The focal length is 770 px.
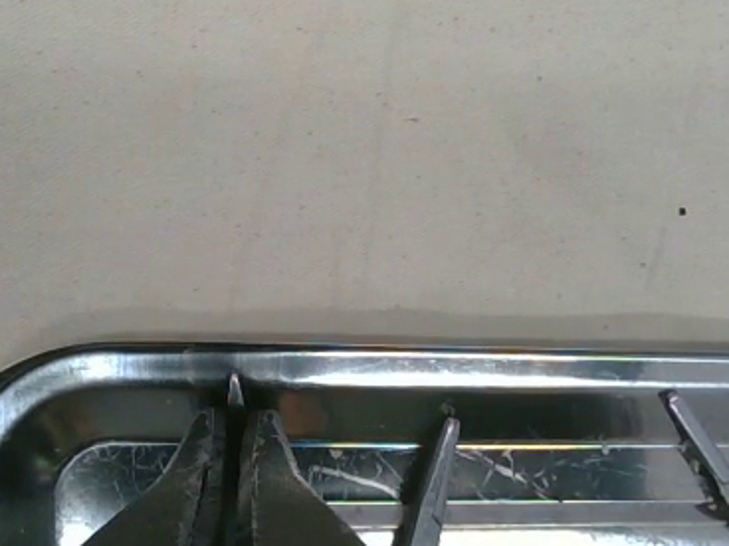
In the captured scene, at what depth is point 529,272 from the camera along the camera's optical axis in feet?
0.517

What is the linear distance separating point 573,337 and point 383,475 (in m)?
0.047

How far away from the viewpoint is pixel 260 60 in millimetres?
145

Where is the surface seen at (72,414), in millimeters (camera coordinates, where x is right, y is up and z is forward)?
(-55, -27, 141)

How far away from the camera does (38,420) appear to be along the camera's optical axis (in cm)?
13.9

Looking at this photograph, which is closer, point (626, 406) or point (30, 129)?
point (30, 129)

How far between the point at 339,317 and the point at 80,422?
5.4 cm

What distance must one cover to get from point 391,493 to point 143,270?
2.61 inches

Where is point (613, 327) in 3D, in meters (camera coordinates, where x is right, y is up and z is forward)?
(0.050, -0.011, 0.162)

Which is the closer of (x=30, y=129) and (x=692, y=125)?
(x=30, y=129)

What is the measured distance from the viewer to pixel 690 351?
6.51 inches

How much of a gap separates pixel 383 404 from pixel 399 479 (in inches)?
0.64

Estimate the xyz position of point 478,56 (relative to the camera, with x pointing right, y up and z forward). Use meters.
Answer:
(0.022, 0.042, 0.153)

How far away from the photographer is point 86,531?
0.144 m

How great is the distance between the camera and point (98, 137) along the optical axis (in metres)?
0.140

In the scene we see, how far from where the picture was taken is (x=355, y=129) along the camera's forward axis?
0.149 meters

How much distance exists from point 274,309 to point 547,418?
0.060 metres

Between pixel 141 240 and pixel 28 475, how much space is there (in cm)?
5.0

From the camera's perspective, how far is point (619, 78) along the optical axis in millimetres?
158

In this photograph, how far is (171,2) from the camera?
14.1cm
